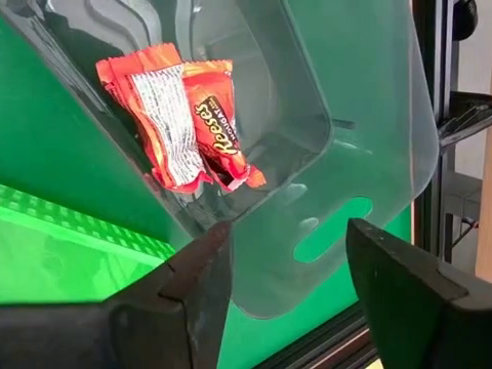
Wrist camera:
[request] tcp to the translucent grey-teal tray seen at (360, 113) along the approach axis, how far
[reply] In the gripper's forward direction, the gap from the tips to the translucent grey-teal tray seen at (360, 113) measures 118 millimetres.
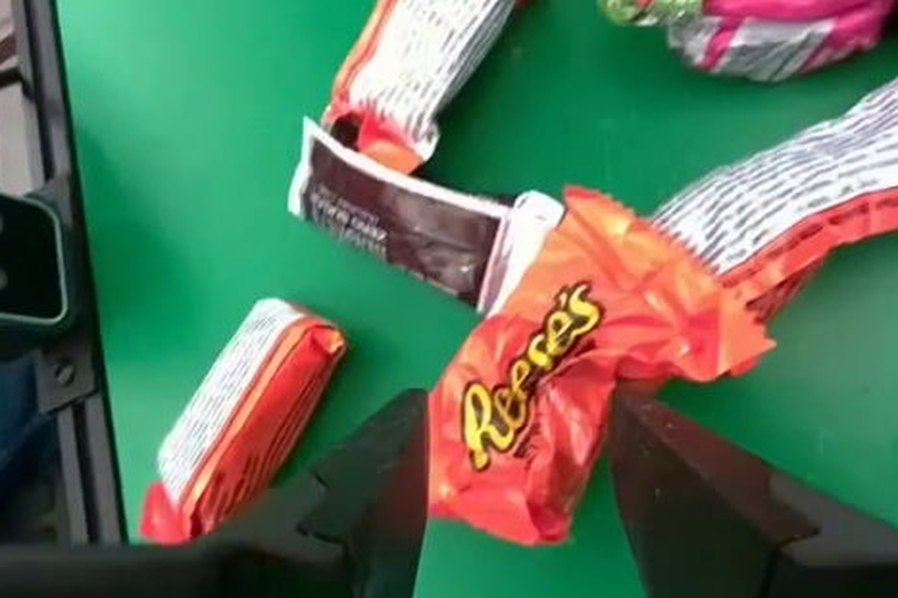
[request] tcp to the white-and-orange packet seen at (835, 168) along the approach axis, how far
[reply] In the gripper's forward direction, the gap from the tips to the white-and-orange packet seen at (835, 168) measures 10 millimetres.
